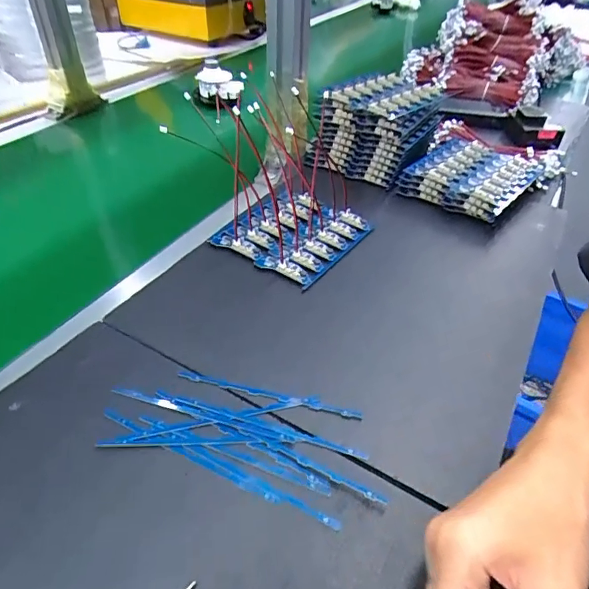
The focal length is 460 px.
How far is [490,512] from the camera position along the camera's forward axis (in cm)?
24.4

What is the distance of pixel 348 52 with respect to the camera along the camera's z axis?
173.3cm

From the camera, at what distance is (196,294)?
1.630ft

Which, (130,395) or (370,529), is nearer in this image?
(370,529)

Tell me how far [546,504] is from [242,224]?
0.428 metres

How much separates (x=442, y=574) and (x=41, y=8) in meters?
1.028

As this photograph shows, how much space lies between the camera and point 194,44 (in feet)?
3.849

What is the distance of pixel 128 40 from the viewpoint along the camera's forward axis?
1086 millimetres

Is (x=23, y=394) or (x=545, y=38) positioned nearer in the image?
(x=23, y=394)

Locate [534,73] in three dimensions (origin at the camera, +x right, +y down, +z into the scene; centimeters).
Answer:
(46.9, -43.1, 90.2)

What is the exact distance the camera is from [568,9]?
1.492 metres

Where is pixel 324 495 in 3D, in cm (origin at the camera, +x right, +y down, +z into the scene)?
(2.1, 14.2, 32.6)

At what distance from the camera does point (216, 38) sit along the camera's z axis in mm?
1074

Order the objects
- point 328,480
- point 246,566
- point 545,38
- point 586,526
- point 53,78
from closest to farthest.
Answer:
point 586,526, point 246,566, point 328,480, point 53,78, point 545,38

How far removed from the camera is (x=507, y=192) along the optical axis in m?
0.583

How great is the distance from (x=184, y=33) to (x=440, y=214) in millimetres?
901

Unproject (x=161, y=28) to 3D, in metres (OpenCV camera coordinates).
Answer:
(-0.318, -0.636, 1.107)

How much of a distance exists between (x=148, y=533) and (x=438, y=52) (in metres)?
0.993

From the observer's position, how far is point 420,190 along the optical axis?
0.632 metres

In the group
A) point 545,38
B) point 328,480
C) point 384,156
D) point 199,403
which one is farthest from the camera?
point 545,38

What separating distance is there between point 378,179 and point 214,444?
458mm

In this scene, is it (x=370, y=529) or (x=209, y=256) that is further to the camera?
(x=209, y=256)

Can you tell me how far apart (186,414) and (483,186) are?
0.459 metres
